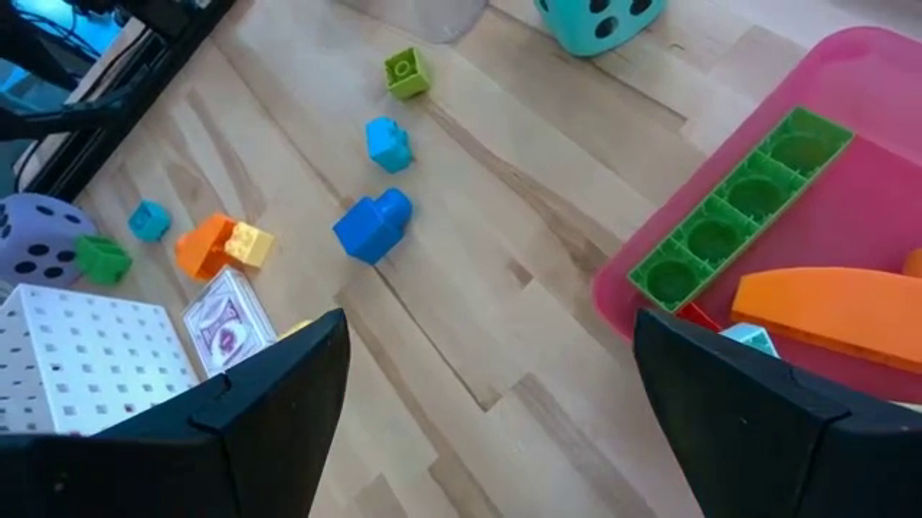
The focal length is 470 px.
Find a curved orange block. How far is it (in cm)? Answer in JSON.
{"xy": [846, 310], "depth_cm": 21.8}
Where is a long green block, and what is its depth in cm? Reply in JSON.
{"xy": [770, 179], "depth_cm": 24.7}
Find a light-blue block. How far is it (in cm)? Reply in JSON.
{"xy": [385, 135], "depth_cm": 36.8}
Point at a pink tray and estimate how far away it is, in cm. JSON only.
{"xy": [850, 225], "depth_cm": 25.4}
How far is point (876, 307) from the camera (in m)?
0.213
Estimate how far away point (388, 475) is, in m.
0.330
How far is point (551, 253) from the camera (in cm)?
32.1
